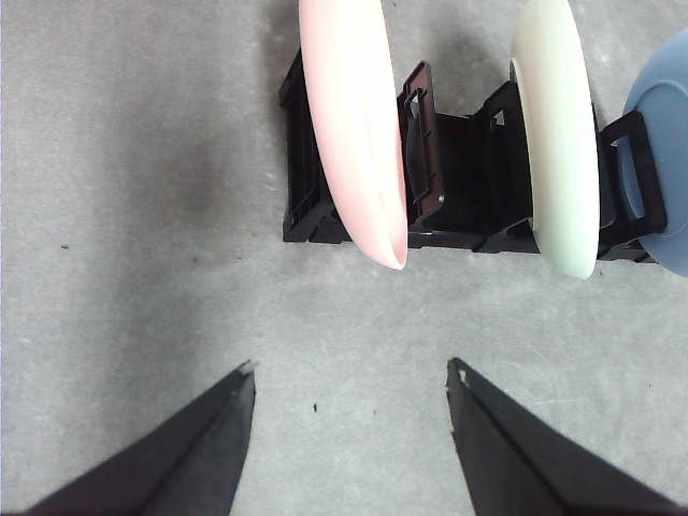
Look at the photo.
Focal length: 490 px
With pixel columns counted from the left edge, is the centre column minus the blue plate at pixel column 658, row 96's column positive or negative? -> negative
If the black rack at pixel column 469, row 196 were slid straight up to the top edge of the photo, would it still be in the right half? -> yes
